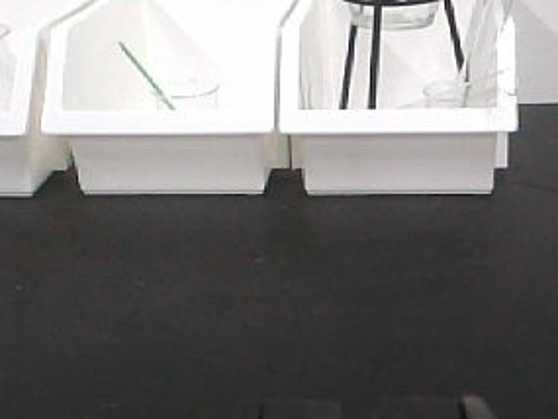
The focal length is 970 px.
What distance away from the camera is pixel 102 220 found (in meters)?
0.646

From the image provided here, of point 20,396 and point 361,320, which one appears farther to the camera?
point 361,320

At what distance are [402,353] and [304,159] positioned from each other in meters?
0.222

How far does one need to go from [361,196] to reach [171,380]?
0.800ft

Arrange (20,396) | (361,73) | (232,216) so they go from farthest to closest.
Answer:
(361,73), (232,216), (20,396)

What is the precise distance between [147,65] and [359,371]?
449 millimetres

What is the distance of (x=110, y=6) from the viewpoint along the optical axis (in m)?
0.764

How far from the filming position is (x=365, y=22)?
0.694 metres

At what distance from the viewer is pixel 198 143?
2.206 ft

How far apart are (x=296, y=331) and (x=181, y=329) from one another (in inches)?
2.39

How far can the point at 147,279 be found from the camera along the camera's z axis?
56.9 centimetres

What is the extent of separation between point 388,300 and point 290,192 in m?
0.172

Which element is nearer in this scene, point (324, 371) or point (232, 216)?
point (324, 371)

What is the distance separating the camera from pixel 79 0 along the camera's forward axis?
2.571ft

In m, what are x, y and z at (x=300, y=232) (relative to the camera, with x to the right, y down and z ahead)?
(0.014, 0.014, 0.616)

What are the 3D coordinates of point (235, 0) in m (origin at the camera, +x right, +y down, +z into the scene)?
(-0.036, -0.175, 0.817)

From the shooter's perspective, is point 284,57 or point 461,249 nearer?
point 461,249

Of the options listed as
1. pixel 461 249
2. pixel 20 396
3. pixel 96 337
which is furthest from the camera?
pixel 461 249

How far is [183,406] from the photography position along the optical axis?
0.451 m

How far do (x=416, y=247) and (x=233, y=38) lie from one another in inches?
12.67

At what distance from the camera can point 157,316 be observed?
529mm

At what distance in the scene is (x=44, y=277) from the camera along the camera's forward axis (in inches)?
22.70

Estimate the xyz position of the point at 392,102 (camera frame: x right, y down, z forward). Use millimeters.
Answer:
(97, -91, 817)
